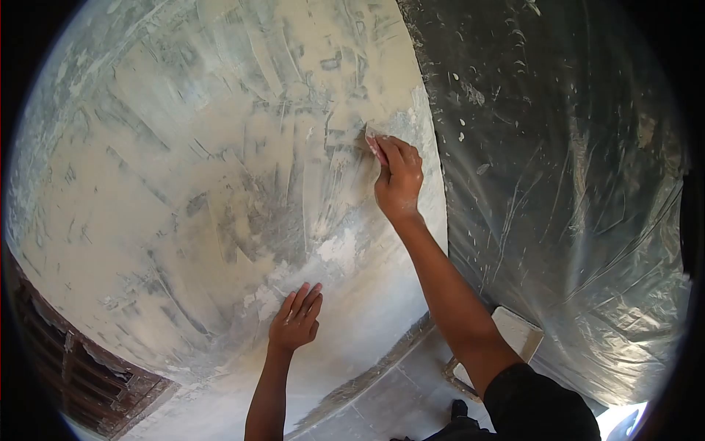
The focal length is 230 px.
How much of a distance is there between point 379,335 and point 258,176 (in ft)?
2.502

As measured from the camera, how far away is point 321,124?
1.054ft

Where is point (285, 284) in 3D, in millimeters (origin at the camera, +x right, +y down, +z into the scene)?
(-130, 114, 415)

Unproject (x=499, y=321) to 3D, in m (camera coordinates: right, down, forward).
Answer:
(0.646, 0.417, 0.765)

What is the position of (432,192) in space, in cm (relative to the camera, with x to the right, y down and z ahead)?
(21.5, -8.9, 57.5)

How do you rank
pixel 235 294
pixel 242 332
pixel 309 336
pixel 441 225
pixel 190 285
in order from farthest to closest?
pixel 441 225 → pixel 309 336 → pixel 242 332 → pixel 235 294 → pixel 190 285

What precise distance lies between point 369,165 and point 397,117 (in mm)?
114

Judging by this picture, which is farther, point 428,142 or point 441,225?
point 441,225

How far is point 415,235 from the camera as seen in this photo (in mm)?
338

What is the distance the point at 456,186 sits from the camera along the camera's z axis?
563mm

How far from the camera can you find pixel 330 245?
442 mm

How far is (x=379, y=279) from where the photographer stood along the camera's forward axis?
1.957ft

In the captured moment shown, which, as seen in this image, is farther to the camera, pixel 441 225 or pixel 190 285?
pixel 441 225

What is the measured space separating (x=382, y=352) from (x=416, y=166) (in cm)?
92.1

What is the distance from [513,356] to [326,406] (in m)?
1.146

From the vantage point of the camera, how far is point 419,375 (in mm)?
1125

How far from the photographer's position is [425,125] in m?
0.453

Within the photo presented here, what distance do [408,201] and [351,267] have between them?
0.228 m

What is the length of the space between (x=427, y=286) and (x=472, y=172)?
1.037ft

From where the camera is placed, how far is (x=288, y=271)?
0.407 metres

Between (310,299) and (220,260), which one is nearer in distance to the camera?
(220,260)

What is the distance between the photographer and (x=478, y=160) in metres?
0.438

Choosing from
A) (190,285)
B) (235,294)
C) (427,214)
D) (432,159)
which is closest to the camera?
(190,285)
